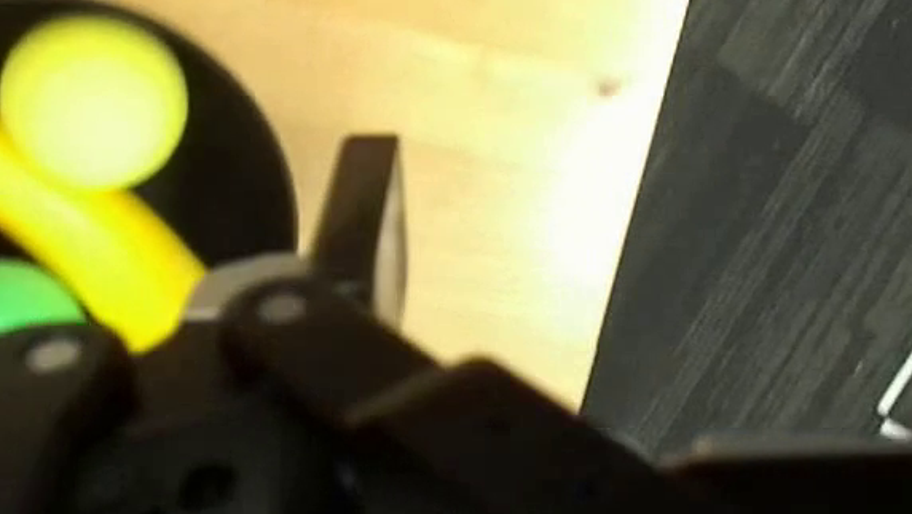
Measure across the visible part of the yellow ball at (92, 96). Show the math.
True size ≈ 5.8 cm
Edge pixels: (92, 16), (92, 189)
Size in pixels = 189 - 16 = 173 px
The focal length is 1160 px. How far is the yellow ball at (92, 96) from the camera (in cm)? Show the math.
Distance = focal length * true size / size in pixels = 1160 * 5.8 / 173 = 38.9 cm
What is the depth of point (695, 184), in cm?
143.7
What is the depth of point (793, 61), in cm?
144.4
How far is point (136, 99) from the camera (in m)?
0.390
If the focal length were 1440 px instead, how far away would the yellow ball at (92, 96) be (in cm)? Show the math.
Distance = focal length * true size / size in pixels = 1440 * 5.8 / 173 = 48.3 cm
